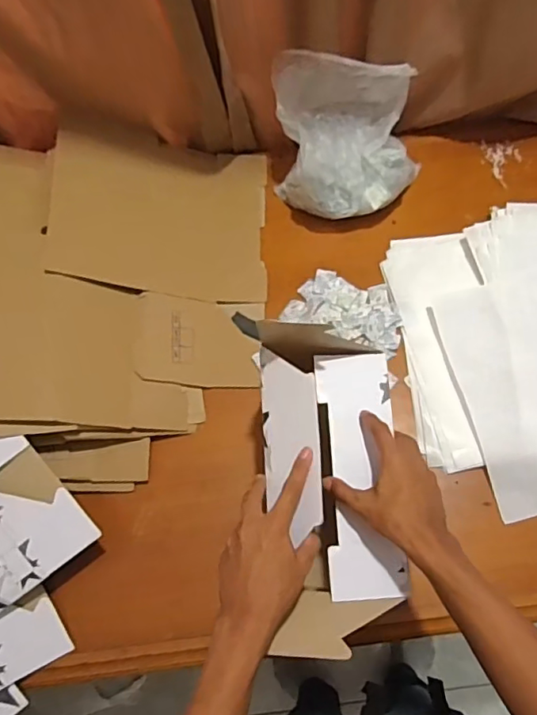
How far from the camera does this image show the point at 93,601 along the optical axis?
2.353 feet

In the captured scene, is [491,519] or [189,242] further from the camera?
[189,242]

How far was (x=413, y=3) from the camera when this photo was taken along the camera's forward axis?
78.3cm

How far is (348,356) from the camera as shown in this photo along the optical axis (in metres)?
0.64

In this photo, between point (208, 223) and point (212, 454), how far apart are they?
0.37m

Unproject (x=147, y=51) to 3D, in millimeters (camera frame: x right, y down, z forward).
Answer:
(-146, -372, 798)

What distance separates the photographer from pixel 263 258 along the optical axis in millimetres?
909

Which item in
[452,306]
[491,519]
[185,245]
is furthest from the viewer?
[185,245]

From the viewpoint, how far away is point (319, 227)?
36.28 inches

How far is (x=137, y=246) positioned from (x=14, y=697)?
0.65m

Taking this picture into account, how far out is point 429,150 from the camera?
96.1 cm

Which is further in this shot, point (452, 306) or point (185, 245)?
point (185, 245)

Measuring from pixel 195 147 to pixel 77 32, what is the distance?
23.7 cm

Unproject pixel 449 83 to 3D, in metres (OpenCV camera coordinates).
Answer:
(0.277, -0.396, 0.895)

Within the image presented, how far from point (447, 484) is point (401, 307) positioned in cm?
27.7

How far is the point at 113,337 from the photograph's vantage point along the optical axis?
2.655 feet

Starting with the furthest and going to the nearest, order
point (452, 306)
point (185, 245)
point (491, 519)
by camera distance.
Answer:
1. point (185, 245)
2. point (452, 306)
3. point (491, 519)

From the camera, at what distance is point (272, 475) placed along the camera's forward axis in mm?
583

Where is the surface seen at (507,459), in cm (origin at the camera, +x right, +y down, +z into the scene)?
(32.9, 14.2, 70.9)

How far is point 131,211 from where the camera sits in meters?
0.91

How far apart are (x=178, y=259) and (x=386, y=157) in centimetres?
34.7
